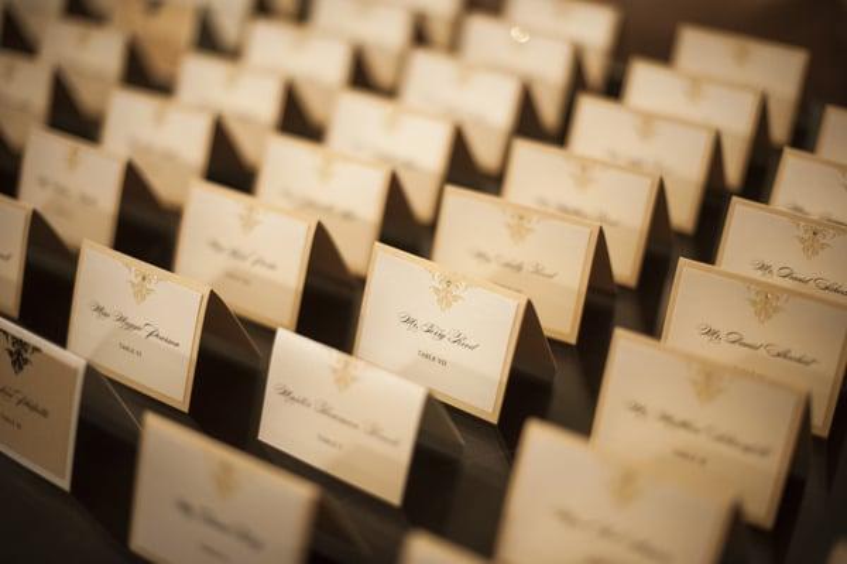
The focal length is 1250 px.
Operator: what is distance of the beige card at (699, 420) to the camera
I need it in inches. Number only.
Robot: 20.0
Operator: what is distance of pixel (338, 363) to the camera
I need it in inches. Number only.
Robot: 20.6
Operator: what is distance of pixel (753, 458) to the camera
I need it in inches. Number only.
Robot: 19.9
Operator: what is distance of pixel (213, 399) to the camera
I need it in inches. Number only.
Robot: 23.1
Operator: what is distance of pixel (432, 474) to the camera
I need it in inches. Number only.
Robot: 21.6
